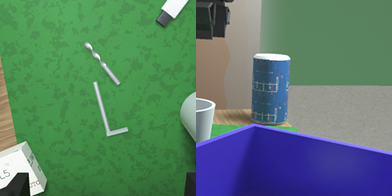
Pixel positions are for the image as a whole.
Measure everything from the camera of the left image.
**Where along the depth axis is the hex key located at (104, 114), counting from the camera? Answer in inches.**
10in

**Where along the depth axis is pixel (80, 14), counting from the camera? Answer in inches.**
10in

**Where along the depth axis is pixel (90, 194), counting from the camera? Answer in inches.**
12in

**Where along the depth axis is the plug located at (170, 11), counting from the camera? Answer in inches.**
9in

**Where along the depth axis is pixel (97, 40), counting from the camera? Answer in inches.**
10in

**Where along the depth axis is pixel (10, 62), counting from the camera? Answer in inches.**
10in

